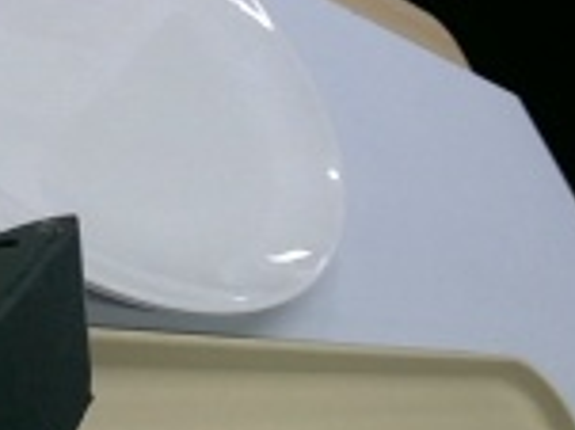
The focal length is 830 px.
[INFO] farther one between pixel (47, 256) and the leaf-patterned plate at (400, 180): no leaf-patterned plate in view
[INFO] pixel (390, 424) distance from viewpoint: 280 mm
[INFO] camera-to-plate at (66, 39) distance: 274 mm
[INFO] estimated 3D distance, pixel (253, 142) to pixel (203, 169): 36 mm
